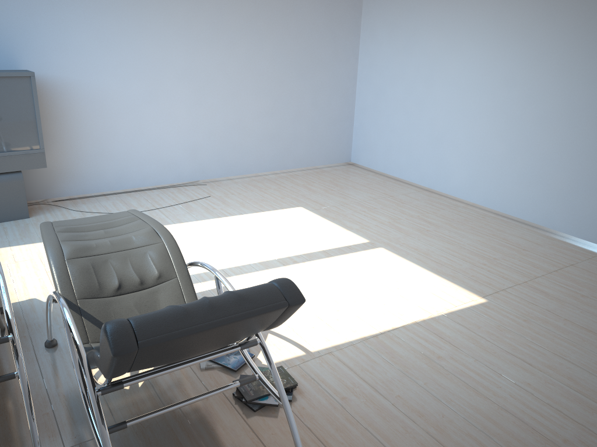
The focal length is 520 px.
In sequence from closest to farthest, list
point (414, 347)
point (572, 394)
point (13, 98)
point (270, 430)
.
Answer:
point (270, 430) → point (572, 394) → point (414, 347) → point (13, 98)

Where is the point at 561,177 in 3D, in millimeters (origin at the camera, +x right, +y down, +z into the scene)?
(2705, -471, 5326)

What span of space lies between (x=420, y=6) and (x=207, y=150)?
325 centimetres

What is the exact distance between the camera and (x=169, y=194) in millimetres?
6298

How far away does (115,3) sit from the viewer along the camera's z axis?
5587mm

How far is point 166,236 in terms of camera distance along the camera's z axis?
316cm

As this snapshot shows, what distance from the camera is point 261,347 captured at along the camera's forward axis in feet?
7.97

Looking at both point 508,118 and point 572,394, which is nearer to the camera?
point 572,394

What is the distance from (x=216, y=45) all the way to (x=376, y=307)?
409cm

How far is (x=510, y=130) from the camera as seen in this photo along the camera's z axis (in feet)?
18.8

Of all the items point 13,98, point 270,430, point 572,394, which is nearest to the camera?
point 270,430

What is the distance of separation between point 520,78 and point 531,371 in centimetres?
353

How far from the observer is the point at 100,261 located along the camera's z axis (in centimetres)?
292

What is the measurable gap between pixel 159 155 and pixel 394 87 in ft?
10.8

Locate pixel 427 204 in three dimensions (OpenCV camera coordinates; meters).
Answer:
(1.57, -0.23, 6.29)

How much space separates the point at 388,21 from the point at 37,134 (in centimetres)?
462

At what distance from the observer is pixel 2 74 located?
4.85 metres

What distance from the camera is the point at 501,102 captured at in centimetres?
576

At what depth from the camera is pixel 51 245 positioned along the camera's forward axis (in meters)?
2.90

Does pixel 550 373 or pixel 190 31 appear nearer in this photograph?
pixel 550 373

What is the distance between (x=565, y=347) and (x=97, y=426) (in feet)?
9.51

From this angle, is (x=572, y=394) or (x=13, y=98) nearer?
(x=572, y=394)

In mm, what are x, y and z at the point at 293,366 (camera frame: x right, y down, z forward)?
(-30, 861, 3112)
